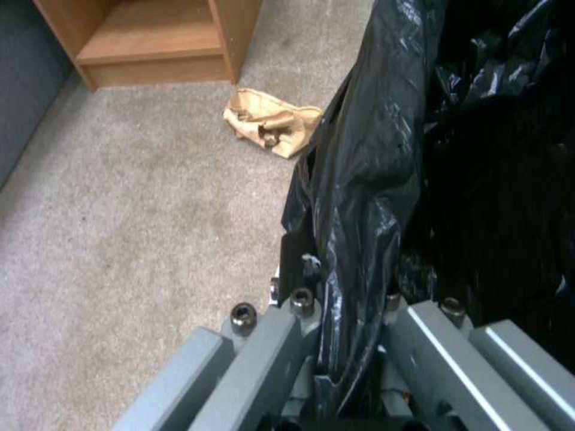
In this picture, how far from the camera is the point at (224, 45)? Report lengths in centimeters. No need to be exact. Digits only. 60
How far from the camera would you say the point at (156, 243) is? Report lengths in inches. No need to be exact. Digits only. 19
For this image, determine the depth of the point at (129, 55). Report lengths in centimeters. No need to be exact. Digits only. 64
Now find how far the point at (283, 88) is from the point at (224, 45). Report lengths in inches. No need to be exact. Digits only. 5
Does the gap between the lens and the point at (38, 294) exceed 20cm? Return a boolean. True
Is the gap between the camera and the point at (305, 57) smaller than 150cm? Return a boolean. True
